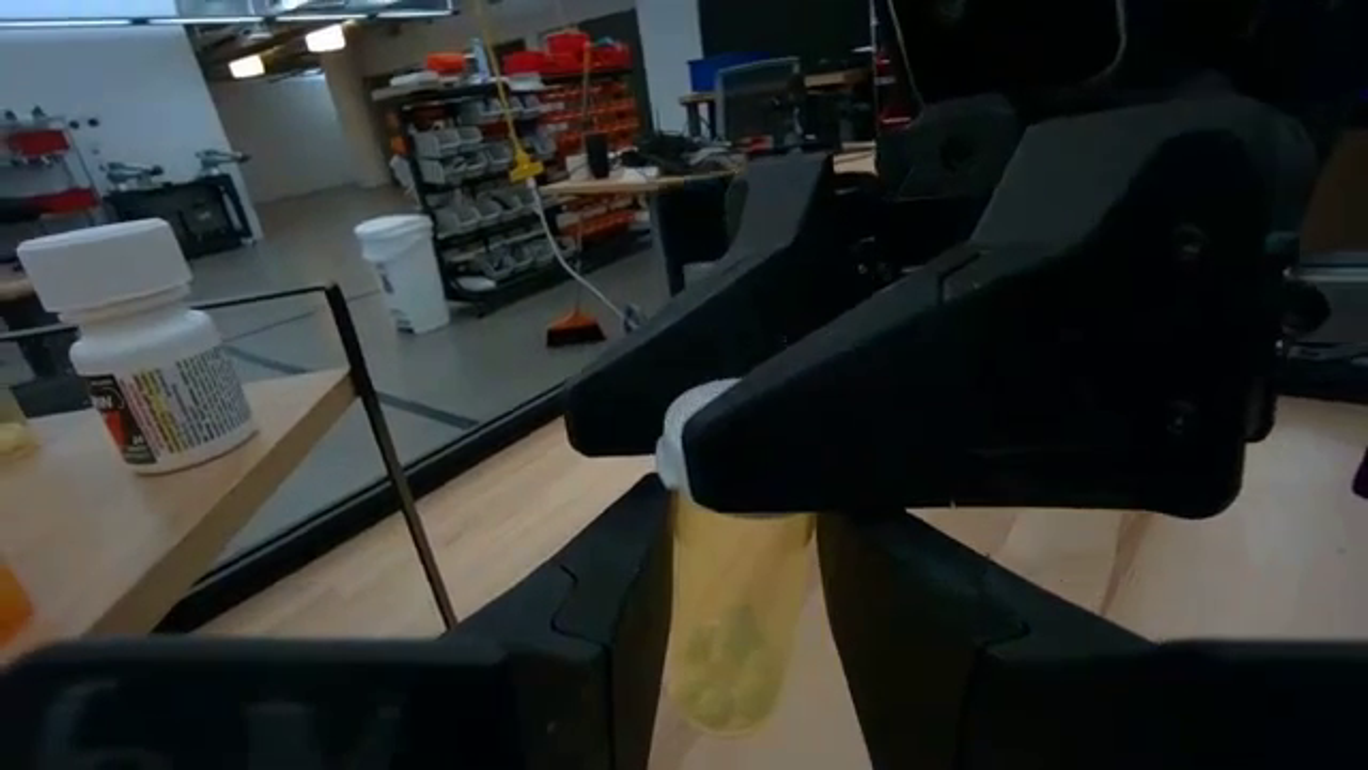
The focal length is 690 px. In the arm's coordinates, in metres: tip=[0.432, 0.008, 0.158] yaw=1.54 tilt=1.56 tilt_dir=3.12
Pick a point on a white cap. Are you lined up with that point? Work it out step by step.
White cap: pixel (112, 264)
Spot straight below the gripper: below the image
Offset right in the image: about -0.151 m
Offset up in the image: about 0.074 m
Image right, in the arm's axes = (cos(yaw), sin(yaw)) = (cos(1.54), sin(1.54)) = (0.031, 1.000)
Image up, in the arm's axes = (-sin(yaw), cos(yaw)) = (-1.000, 0.031)
Move = offset right * image right + offset up * image up = -0.151 * (0.031, 1.000) + 0.074 * (-1.000, 0.031) = (-0.079, -0.149) m
Goal = tip + move = (0.432, 0.008) + (-0.079, -0.149) = (0.353, -0.141) m
Length of the move = sqrt((-0.079)^2 + (-0.149)^2) = 0.169 m
Lined up (within 0.02 m)? 0.169 >= 0.02, so no
